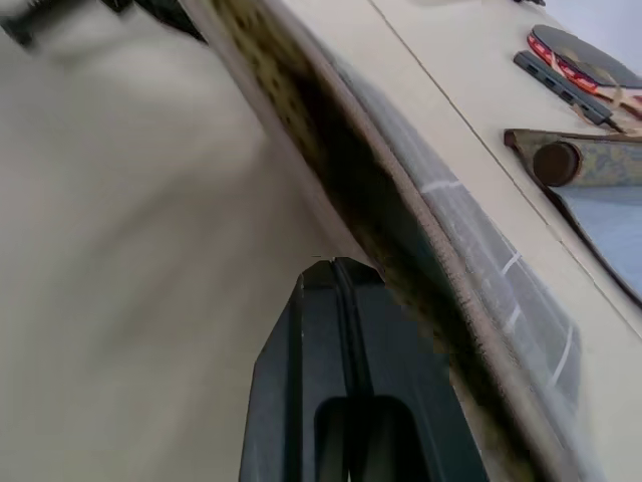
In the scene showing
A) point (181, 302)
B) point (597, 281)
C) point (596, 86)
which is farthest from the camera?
point (596, 86)

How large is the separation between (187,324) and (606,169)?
1.119 feet

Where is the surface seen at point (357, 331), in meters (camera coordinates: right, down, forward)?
(0.007, 0.015, 0.067)

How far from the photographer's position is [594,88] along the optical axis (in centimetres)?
45.8

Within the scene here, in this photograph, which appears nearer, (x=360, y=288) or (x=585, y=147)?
(x=360, y=288)

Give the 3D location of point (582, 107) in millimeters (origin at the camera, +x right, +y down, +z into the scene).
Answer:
(291, -144, 430)

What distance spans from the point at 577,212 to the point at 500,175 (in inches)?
2.48

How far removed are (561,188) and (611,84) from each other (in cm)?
29.0

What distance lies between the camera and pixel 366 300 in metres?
0.07

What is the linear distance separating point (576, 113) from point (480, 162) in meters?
0.21

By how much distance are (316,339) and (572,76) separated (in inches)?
21.12

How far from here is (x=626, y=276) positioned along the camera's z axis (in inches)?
10.47

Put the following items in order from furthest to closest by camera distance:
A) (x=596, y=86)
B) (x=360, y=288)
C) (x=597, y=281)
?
(x=596, y=86) → (x=597, y=281) → (x=360, y=288)

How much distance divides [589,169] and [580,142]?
0.02m

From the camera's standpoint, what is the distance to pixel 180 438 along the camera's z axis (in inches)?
5.06

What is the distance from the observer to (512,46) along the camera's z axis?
493 mm

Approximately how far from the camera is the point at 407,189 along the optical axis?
91 mm

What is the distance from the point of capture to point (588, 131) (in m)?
0.41

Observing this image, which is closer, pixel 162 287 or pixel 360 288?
pixel 360 288

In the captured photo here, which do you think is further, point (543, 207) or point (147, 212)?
point (543, 207)

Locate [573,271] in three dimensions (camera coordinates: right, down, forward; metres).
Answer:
(0.174, 0.021, 0.266)

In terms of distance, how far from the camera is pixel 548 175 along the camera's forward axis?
30.5cm

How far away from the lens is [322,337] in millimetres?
67
